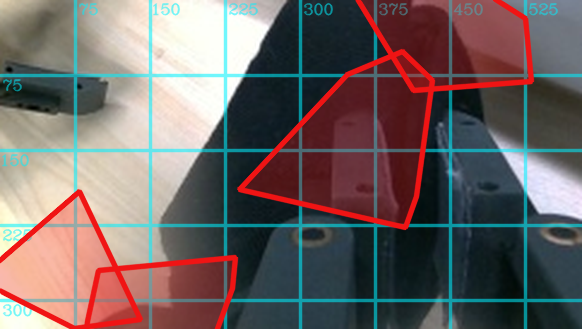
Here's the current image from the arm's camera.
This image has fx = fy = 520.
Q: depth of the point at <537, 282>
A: 2.4 in
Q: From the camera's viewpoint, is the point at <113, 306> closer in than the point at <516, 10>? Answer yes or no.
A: no
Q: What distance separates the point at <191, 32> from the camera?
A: 9.9 in
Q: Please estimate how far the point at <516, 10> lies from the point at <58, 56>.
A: 9.4 in
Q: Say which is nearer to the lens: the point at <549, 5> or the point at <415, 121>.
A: the point at <415, 121>
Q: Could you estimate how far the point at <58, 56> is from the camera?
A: 11.4 in
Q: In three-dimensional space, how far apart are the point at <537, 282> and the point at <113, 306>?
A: 7.2 in
